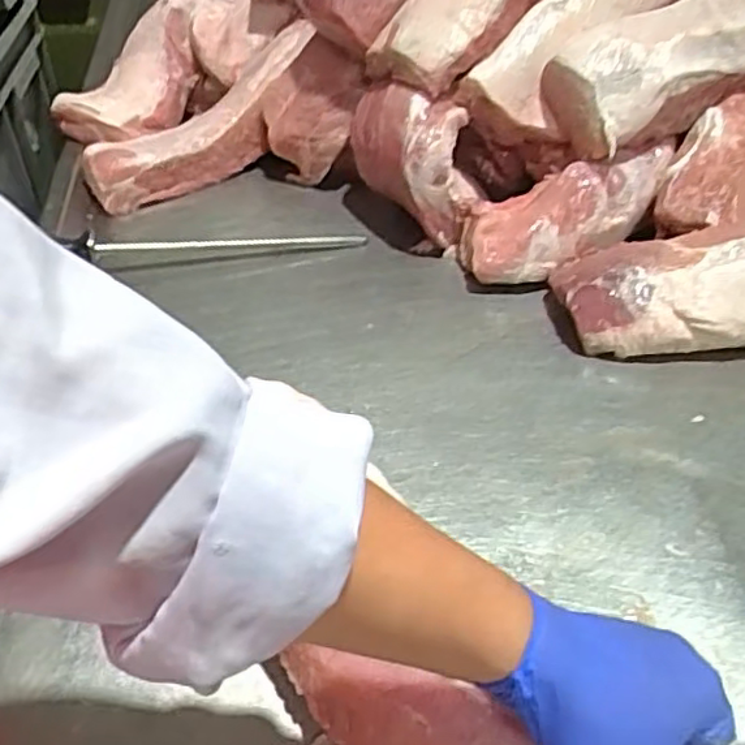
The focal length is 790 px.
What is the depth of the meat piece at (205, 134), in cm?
102.8
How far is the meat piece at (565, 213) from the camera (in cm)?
84.4
